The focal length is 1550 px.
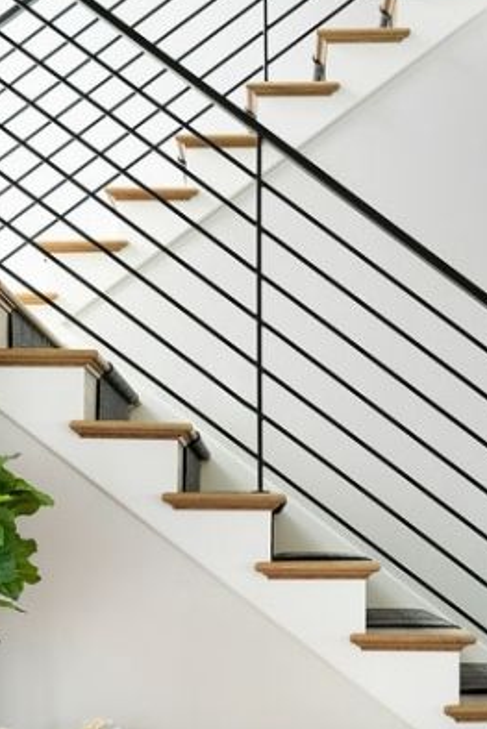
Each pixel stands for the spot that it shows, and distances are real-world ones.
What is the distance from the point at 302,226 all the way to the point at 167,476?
1760 millimetres

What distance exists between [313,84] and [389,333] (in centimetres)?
95

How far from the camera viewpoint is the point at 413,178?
19.2ft

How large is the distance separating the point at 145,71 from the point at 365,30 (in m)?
1.03

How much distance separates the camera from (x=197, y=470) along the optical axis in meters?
4.93

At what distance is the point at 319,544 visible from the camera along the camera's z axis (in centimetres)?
511

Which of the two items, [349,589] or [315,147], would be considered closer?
[349,589]

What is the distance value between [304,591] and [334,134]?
7.24 ft

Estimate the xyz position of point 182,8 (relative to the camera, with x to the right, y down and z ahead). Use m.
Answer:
(-0.25, -1.43, 6.53)

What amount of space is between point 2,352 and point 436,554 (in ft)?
6.96

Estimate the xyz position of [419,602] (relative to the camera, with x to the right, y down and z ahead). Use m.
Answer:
(0.60, 0.81, 5.28)

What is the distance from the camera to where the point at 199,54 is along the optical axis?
647 cm

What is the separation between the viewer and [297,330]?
18.9 feet

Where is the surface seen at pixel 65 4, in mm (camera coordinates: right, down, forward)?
(-718, -1437, 6503)

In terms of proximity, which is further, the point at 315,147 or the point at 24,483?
the point at 315,147

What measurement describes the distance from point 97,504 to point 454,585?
194 centimetres

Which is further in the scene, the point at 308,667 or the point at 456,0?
the point at 456,0

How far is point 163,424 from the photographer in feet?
14.0

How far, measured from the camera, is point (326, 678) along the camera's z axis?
4234 mm

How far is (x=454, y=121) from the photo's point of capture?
231 inches

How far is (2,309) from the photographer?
4459 mm
